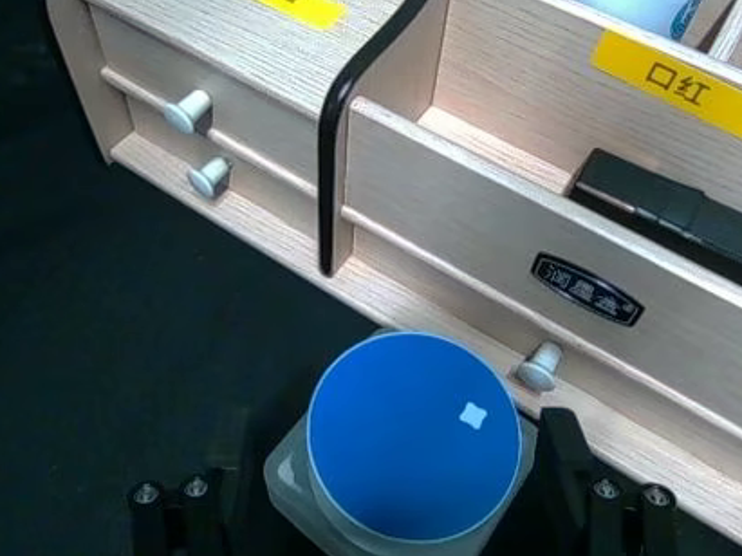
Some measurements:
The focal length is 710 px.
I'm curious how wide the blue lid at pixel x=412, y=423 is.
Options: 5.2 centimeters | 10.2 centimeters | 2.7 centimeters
5.2 centimeters
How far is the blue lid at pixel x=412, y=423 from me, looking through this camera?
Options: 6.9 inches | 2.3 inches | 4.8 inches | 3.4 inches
6.9 inches
